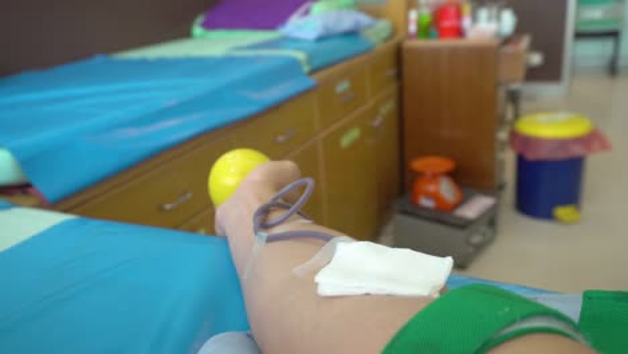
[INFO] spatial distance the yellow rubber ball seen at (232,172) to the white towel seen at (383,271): 21.3 cm.
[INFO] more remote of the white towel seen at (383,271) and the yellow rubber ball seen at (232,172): The yellow rubber ball.
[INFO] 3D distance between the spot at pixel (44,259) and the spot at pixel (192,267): 13.6 cm.
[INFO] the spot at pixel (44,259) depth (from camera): 67.1 cm.
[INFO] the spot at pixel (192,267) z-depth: 65.2 cm.
